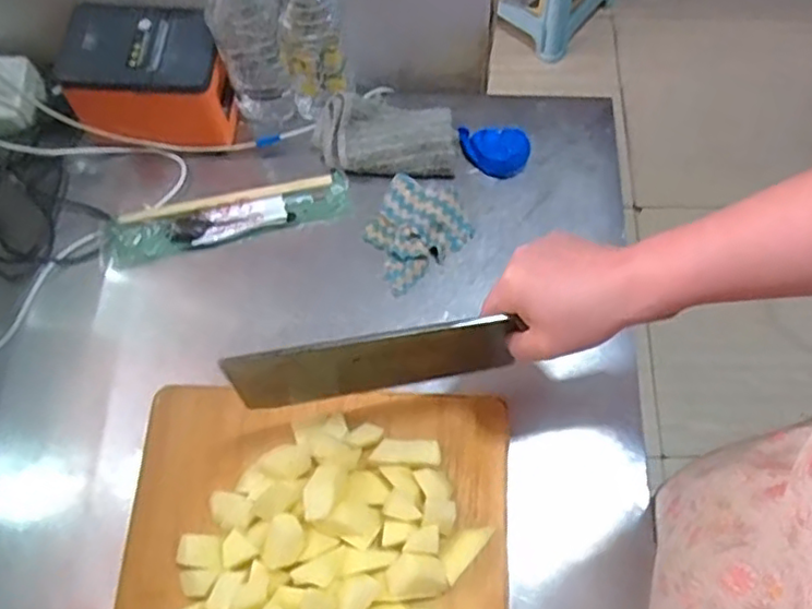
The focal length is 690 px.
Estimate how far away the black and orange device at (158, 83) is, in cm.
64.5
